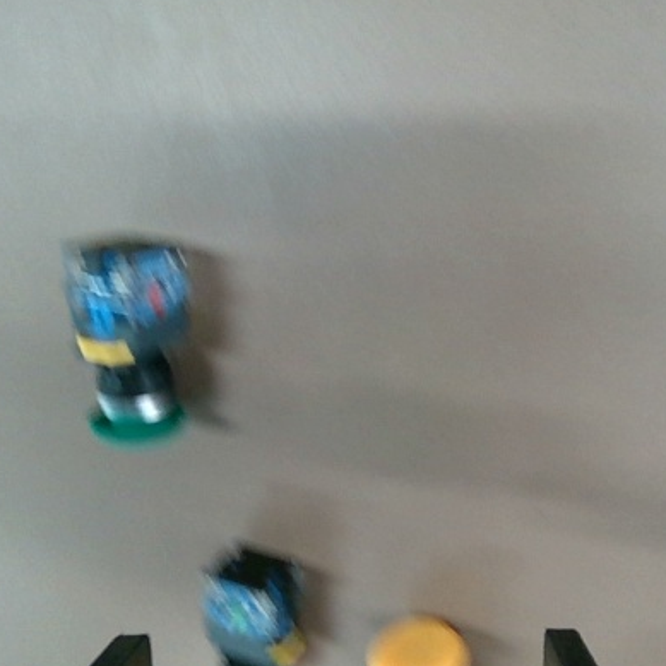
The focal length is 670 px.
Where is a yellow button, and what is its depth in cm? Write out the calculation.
Location: (420, 661)
Endpoints: (369, 664), (467, 653)
Apparent size = sqrt((467 - 369)^2 + (664 - 653)^2) = 99 px
Real size: about 4.1 cm
Distance = focal length * real size / apparent size = 670 * 4.1 / 99 = 27.7 cm
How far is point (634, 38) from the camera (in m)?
0.18
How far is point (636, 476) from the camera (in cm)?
23.1
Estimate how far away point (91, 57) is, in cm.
24.4
